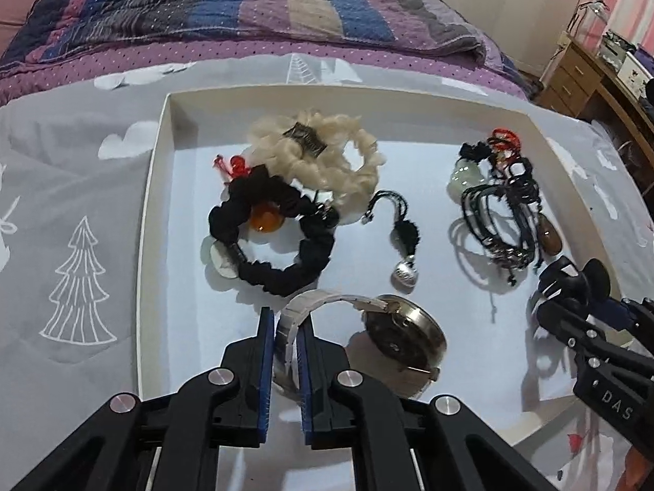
The span of the black scrunchie at 248,190 from edge to edge is 63 millimeters.
Between the cream scrunchie at 328,172 and the black scrunchie at 248,190, the distance is 45 millimeters.
